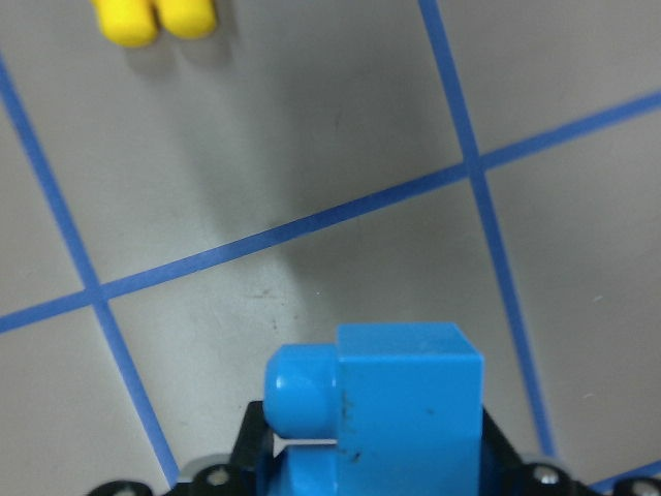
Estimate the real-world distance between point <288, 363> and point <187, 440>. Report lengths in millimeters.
My estimate is 190 mm.
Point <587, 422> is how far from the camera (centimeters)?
Point <587, 422> sits about 30 cm away.
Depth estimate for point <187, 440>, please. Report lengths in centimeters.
Its depth is about 29 cm.
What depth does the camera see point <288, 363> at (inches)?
Roughly 5 in from the viewpoint.
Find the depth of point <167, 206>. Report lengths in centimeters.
Estimated at 26 cm.
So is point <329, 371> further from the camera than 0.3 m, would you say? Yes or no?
No.
